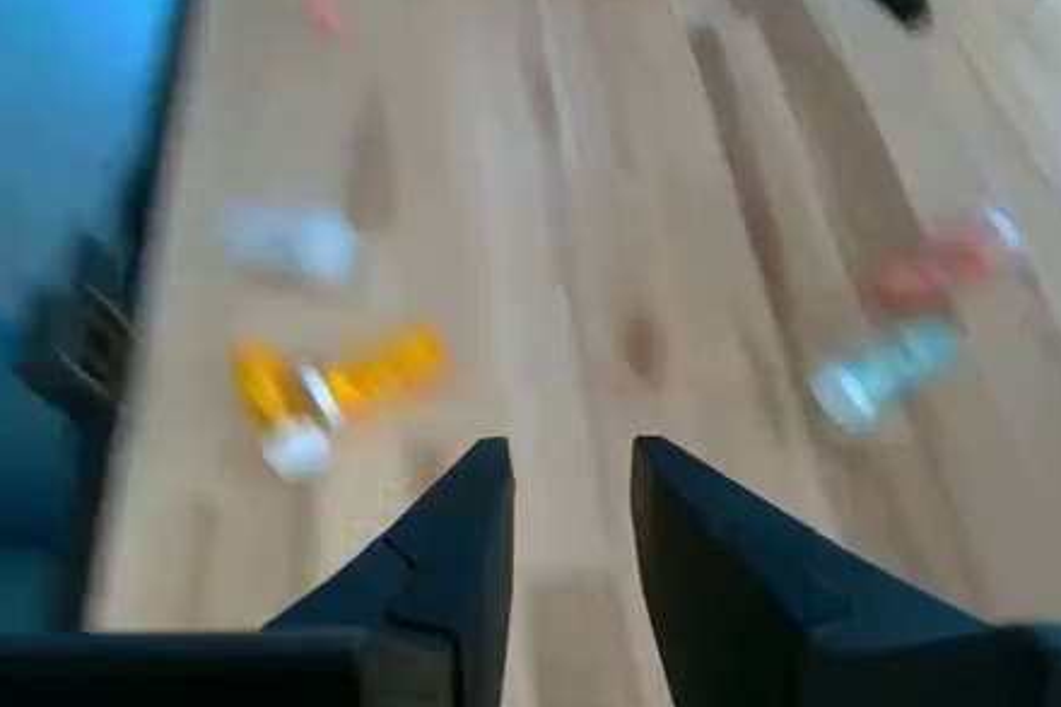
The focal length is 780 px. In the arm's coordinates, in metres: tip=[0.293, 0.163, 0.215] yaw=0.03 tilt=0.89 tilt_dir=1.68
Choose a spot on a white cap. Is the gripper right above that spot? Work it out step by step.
White cap: pixel (297, 440)
Spot straight below the gripper: (591, 672)
Gap right in the picture ≈ -0.127 m
Gap up in the picture ≈ 0.097 m
Picture right, in the arm's axes = (cos(yaw), sin(yaw)) = (cos(0.03), sin(0.03)) = (1.000, 0.030)
Picture up, in the arm's axes = (-sin(yaw), cos(yaw)) = (-0.030, 1.000)
Move = gap right × picture right + gap up × picture up = -0.127 × (1.000, 0.030) + 0.097 × (-0.030, 1.000) = (-0.130, 0.093) m
New position = tip + move = (0.293, 0.163) + (-0.130, 0.093) = (0.163, 0.256) m
Distance to move = √((-0.130)² + 0.093²) = 0.160 m
Lined up (within 0.02 m)? 0.160 ≥ 0.02, so no
